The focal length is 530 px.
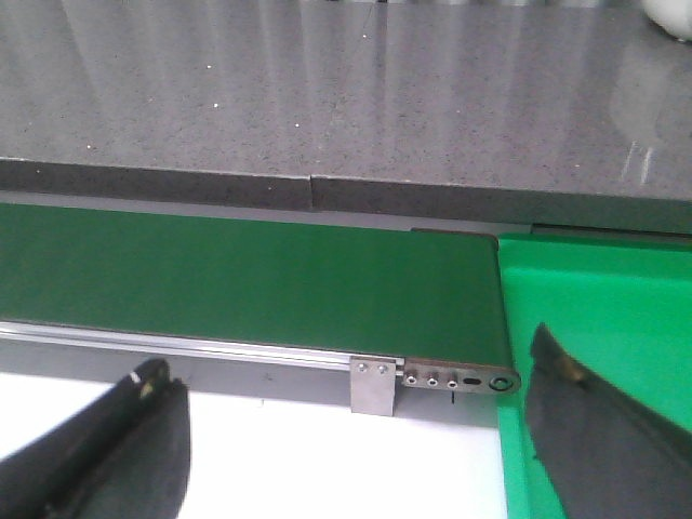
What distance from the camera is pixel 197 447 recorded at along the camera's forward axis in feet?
1.34

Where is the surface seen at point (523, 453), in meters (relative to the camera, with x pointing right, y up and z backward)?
(0.126, -0.143, -0.372)

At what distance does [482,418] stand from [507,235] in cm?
20.2

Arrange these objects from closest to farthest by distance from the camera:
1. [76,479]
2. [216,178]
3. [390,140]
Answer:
[76,479] → [216,178] → [390,140]

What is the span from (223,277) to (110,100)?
1.177ft

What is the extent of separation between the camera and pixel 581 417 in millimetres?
91

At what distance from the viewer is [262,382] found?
0.45 m

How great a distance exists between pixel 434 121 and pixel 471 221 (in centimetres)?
14.6

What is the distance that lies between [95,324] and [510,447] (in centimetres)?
31.7

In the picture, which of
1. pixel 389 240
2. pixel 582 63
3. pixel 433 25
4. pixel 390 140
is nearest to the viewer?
pixel 389 240

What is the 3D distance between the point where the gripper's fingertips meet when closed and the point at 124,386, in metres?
0.05

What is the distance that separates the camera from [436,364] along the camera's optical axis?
376 mm

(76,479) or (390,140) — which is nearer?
(76,479)

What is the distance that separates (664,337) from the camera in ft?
1.59

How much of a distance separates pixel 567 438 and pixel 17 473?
88 mm

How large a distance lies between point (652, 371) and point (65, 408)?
0.49m

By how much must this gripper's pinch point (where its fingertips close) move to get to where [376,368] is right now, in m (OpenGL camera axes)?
(0.022, -0.056, -0.272)

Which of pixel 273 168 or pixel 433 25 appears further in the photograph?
pixel 433 25

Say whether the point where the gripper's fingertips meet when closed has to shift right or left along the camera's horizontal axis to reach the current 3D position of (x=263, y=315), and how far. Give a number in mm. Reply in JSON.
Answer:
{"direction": "left", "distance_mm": 65}

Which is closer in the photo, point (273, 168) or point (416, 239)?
point (416, 239)

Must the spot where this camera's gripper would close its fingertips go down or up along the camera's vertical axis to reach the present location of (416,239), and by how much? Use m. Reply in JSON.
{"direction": "up", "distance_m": 0.039}

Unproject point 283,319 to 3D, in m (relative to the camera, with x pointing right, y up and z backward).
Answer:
(-0.045, -0.056, -0.411)

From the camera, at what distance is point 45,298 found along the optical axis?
1.413ft

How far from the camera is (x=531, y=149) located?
0.56m

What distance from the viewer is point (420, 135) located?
592 millimetres

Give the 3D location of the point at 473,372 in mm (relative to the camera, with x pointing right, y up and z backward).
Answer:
(92, -88, -375)

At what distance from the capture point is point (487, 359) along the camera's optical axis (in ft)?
1.25
